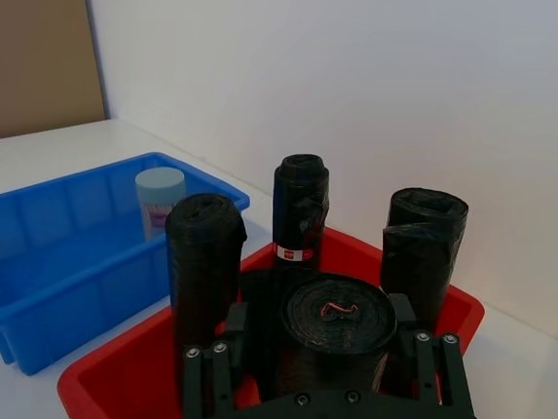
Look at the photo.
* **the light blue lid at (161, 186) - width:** 4.7 cm
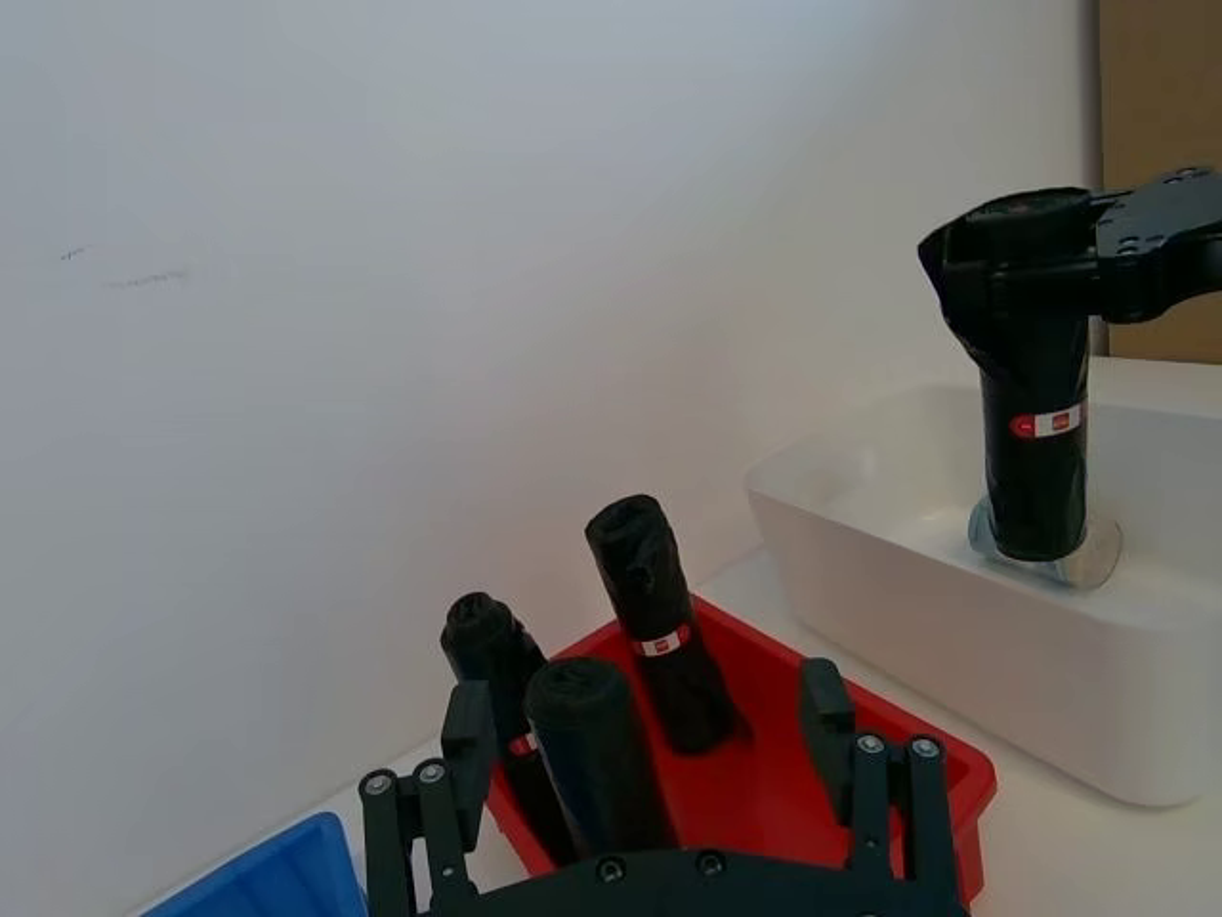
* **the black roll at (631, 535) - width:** 3.8 cm
